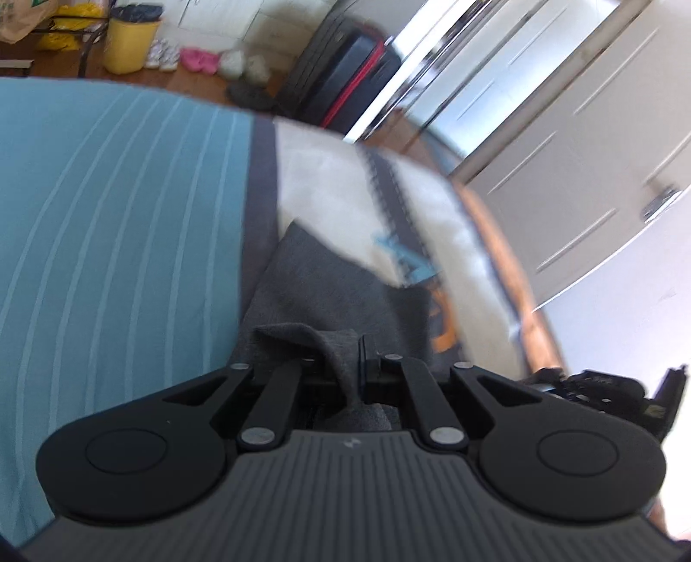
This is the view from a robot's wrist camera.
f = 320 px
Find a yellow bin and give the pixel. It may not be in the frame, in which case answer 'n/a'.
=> column 129, row 43
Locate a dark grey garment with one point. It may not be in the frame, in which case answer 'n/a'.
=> column 328, row 276
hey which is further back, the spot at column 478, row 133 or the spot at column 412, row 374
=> spot at column 478, row 133
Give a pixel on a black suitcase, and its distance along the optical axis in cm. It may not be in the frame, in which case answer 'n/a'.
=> column 345, row 90, 87.2cm
